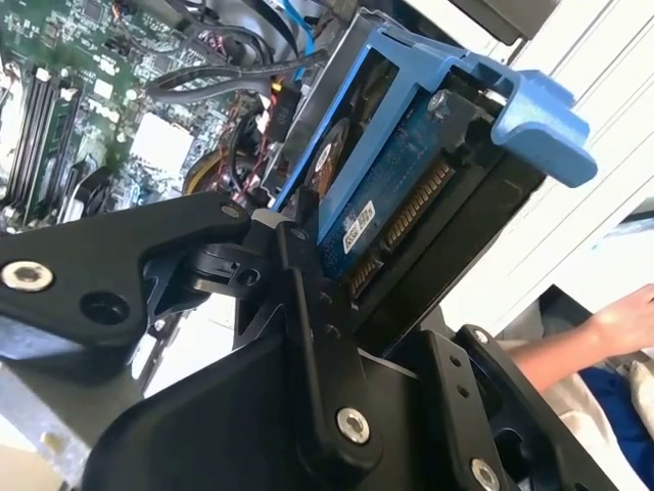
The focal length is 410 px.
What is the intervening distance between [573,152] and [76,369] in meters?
0.098

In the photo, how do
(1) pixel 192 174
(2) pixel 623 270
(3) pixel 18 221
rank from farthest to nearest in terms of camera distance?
(2) pixel 623 270 > (3) pixel 18 221 > (1) pixel 192 174

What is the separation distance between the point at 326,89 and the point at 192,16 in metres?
0.170

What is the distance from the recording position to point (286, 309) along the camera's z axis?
0.089 m

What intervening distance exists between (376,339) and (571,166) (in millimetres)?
62

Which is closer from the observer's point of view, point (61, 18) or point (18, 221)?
point (61, 18)

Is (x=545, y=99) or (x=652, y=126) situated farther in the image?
(x=652, y=126)

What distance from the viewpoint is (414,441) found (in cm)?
7.7

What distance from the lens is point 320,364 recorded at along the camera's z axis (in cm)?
7.3

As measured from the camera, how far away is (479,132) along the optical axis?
8.8 cm

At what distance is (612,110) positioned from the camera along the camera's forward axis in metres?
0.362

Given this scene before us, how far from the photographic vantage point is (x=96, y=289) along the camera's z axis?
0.068m

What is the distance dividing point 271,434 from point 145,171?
0.363 metres

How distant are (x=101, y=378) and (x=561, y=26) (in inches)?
15.92

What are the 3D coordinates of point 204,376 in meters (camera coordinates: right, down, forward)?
(-0.021, 0.023, 0.069)

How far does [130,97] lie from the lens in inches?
13.51

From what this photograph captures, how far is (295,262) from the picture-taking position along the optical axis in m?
0.101

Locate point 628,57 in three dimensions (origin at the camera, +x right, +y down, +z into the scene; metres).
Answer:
(0.257, -0.157, 0.339)

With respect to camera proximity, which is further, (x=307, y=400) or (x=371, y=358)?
(x=371, y=358)

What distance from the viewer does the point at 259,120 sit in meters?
0.313

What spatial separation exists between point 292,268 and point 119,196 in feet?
1.167

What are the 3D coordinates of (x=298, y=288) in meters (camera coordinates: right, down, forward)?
(-0.006, 0.010, 0.090)

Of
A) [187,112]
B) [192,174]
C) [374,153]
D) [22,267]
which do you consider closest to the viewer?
[22,267]
